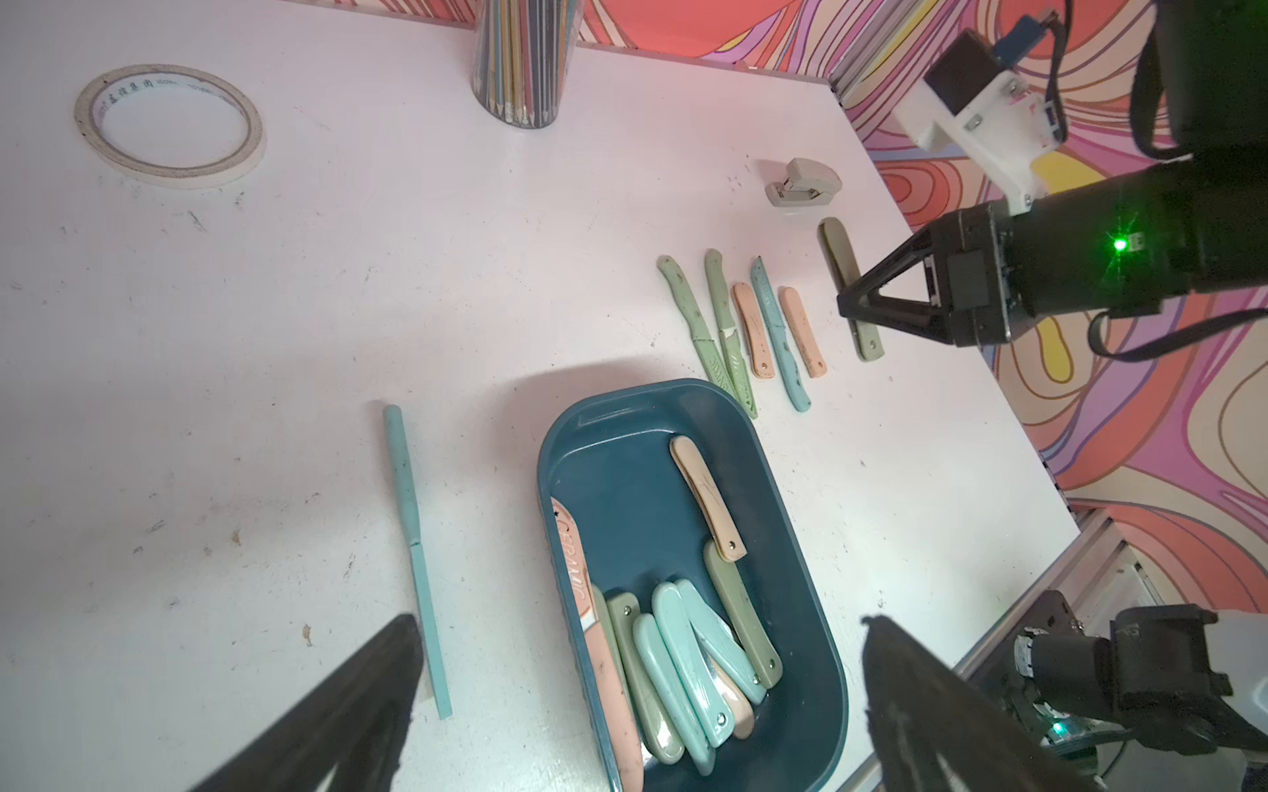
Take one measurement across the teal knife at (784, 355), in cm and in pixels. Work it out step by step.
Real size ≈ 16.1 cm
Edge pixels: (754, 261), (802, 411)
Size in the image = √((802 − 754)² + (411 − 261)²) = 157 px
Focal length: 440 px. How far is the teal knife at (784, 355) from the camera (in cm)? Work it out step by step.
Depth = focal length × real size / size in the image = 440 × 16.1 / 157 = 45.1 cm
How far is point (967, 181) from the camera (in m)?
0.64
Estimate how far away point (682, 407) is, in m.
0.33
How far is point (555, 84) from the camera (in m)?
0.40
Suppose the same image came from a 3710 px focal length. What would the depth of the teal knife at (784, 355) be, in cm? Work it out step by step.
Depth = focal length × real size / size in the image = 3710 × 16.1 / 157 = 380.5 cm
